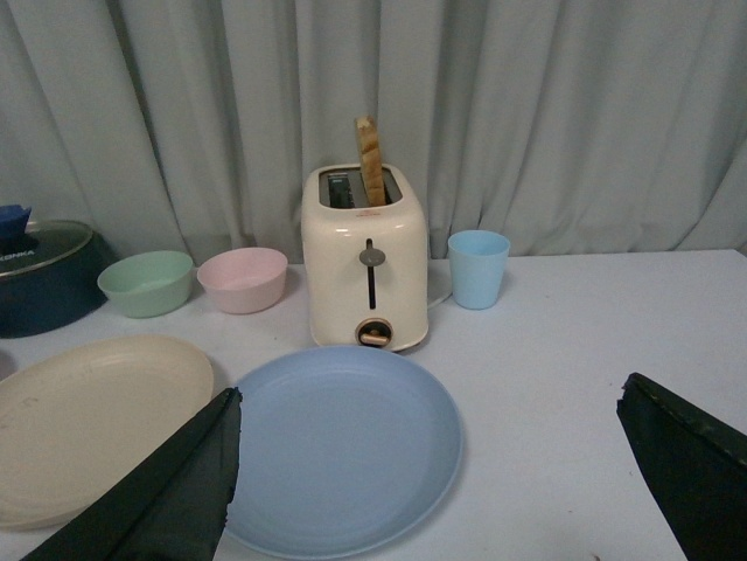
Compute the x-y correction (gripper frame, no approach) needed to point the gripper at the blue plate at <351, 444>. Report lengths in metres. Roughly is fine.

left 0.03 metres, down 0.26 metres

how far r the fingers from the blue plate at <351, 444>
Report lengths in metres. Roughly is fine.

around 0.33 metres

